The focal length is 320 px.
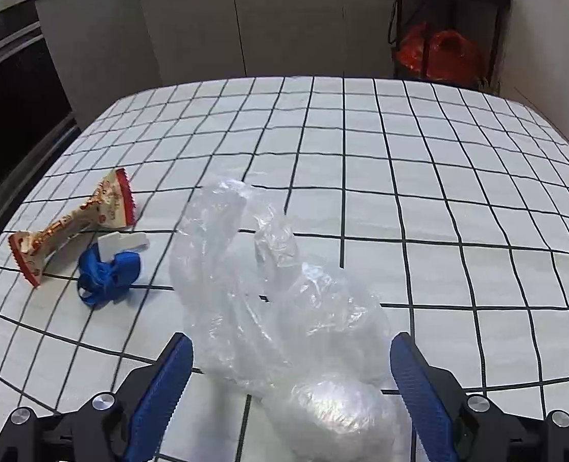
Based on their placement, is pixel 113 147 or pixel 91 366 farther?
pixel 113 147

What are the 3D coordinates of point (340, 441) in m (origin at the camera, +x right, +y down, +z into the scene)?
(0.019, 0.070, 0.086)

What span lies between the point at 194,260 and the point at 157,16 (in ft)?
3.916

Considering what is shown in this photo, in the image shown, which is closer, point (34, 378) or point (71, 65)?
point (34, 378)

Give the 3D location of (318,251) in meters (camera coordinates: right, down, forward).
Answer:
(0.020, 0.012, 0.187)

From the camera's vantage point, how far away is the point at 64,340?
158 mm

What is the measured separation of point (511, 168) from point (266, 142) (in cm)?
23.5

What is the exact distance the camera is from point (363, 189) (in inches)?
8.87

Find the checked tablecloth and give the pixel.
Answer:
(469, 202)

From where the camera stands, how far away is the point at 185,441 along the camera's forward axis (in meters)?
0.116

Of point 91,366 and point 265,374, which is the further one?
point 91,366

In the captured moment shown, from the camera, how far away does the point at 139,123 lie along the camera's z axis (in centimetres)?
36.7

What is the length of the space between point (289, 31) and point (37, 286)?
1.049 metres

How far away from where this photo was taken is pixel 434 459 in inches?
2.32

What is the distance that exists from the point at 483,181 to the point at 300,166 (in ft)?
0.514

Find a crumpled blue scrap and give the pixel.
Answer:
(109, 273)

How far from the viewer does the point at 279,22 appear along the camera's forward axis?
0.899 meters

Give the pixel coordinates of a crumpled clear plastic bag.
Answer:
[285,319]

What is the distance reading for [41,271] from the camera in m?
0.196

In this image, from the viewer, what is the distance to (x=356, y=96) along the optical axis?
1.128 ft
